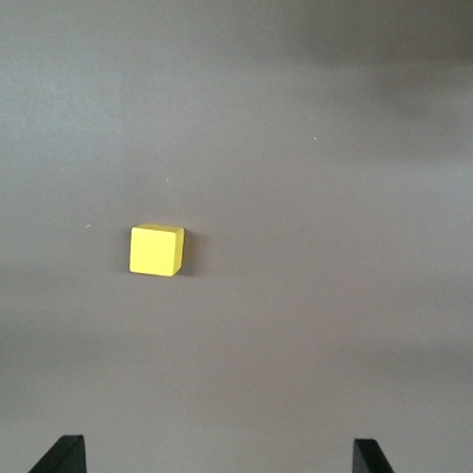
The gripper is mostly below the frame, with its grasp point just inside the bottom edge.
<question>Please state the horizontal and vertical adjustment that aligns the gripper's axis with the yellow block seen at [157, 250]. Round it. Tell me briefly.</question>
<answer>You'd move 4 in left and 2 in up.</answer>
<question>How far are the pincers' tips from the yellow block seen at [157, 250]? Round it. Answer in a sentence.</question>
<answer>The gap between the jaw tips and the yellow block seen at [157, 250] is about 14 in.</answer>
